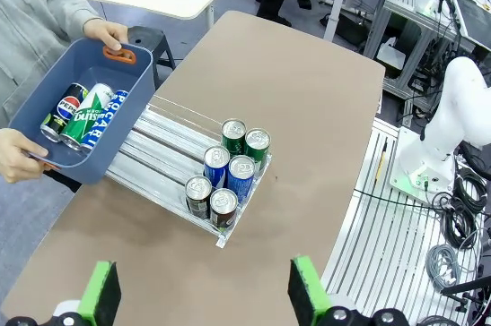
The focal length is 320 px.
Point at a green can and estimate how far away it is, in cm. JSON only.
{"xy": [258, 140], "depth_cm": 64.0}
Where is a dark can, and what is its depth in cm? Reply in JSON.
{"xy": [61, 115], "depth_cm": 63.3}
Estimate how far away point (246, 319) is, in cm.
60.4
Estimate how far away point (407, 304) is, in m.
0.703
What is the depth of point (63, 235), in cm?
69.8
